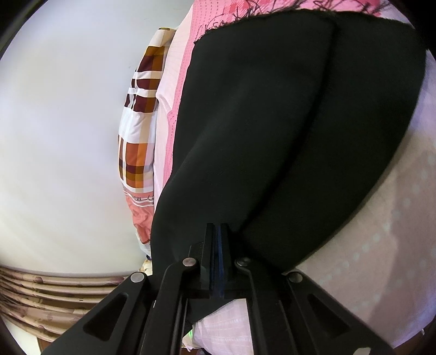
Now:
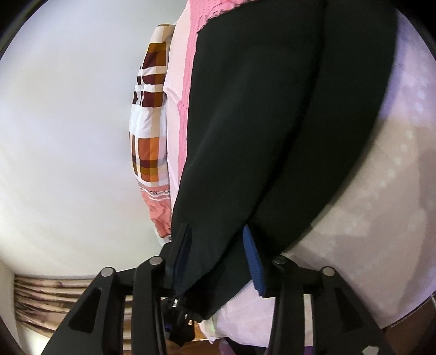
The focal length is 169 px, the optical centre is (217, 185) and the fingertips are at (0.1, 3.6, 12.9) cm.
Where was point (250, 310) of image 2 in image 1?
[224, 330]
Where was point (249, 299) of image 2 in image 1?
[225, 320]
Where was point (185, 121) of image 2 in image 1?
[173, 132]
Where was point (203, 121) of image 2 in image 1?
[193, 132]
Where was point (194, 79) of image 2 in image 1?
[186, 91]
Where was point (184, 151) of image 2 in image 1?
[169, 161]
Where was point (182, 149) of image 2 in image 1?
[168, 159]
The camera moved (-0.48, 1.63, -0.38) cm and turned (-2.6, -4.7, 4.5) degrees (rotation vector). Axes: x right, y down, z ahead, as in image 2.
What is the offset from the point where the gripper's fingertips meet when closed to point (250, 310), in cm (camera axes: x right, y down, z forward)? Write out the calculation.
In image 1: (224, 330)
Lens distortion: too large to triangulate
Depth by eye ≈ 14.3 cm
Right of the camera ≈ 3.6 cm
Down from the camera ≈ 13.4 cm
Offset = (right, down, depth) − fingertips = (3.6, 13.4, 14.3) − (0.1, 3.6, 12.9) = (3.5, 9.8, 1.4) cm
Between the fingers? no
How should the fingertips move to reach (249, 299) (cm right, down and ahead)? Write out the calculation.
In image 1: (225, 320)
Lens distortion: too large to triangulate
Depth by eye ≈ 14.6 cm
Right of the camera ≈ 3.4 cm
Down from the camera ≈ 12.0 cm
Offset = (right, down, depth) − fingertips = (3.4, 12.0, 14.6) − (0.1, 3.6, 12.9) = (3.3, 8.4, 1.7) cm
Between the fingers? no
